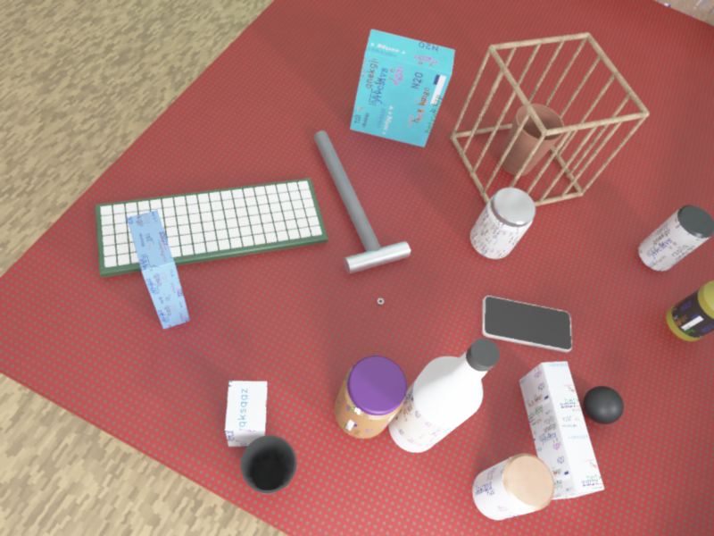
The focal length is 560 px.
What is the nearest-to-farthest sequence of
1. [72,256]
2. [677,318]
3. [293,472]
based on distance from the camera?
1. [293,472]
2. [72,256]
3. [677,318]

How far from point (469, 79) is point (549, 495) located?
860mm

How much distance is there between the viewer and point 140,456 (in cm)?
140.0

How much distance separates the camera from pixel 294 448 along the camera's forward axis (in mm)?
777

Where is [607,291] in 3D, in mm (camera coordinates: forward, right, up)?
(986, 441, -42)

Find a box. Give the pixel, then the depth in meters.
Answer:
[401, 87], 0.975 meters

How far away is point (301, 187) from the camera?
0.976 m

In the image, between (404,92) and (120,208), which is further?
(404,92)

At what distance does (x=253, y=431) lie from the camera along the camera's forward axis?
69.6cm

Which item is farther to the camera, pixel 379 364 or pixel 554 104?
pixel 554 104

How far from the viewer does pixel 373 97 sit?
3.295 feet

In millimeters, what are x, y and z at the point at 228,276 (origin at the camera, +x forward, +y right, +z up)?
(891, -204, -13)

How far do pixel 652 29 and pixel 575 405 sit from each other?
1085 millimetres

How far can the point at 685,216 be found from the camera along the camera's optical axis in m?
0.935

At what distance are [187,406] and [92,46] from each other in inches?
69.64

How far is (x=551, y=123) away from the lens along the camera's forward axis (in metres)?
1.039

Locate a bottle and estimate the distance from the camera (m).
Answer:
(443,397), 0.625 m

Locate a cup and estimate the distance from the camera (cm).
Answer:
[528,141], 99.6 cm

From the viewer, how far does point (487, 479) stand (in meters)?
0.734

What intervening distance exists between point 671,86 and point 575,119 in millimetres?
302
